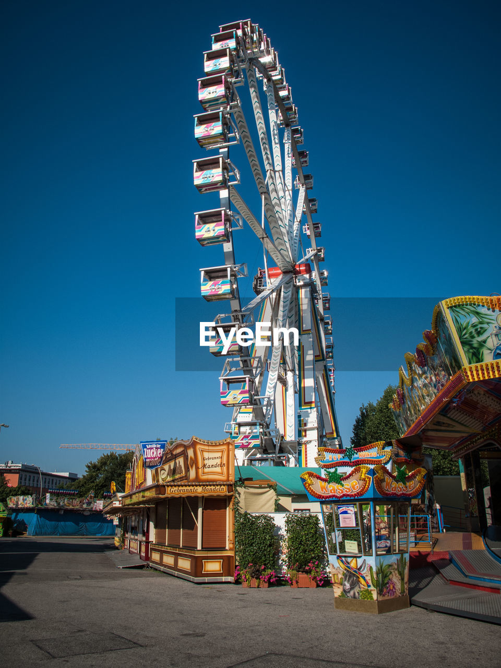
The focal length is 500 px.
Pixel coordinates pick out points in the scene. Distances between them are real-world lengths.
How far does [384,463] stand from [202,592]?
222 inches

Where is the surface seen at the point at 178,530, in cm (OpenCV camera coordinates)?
(-221, 606, 1531)

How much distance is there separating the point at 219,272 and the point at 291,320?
965 centimetres

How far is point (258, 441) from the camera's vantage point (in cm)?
2362

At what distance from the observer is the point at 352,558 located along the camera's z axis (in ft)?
30.1

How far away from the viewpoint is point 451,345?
9789 mm

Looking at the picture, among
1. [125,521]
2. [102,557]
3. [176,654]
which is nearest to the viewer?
[176,654]

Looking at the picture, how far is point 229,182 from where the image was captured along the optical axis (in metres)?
20.2

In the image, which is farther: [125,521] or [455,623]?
[125,521]

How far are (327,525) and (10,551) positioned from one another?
2027cm

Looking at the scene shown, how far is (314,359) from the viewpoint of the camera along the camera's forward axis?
2983 cm

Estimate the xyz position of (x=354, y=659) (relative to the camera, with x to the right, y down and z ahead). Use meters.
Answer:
(1.24, 3.91, 5.97)

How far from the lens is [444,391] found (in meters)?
11.2

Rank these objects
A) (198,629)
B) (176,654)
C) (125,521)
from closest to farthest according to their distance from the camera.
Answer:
(176,654)
(198,629)
(125,521)

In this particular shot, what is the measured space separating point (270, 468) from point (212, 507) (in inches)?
273

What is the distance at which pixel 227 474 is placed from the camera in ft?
46.0

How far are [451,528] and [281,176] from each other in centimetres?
1858

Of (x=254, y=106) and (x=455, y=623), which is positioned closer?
(x=455, y=623)

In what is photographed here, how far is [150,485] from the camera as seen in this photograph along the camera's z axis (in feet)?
49.8

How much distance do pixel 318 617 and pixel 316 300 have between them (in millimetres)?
26324

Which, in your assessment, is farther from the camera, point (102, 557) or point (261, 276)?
point (261, 276)

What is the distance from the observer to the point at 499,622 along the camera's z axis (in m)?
7.58

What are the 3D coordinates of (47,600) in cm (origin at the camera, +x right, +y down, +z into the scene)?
(-412, 541, 1006)
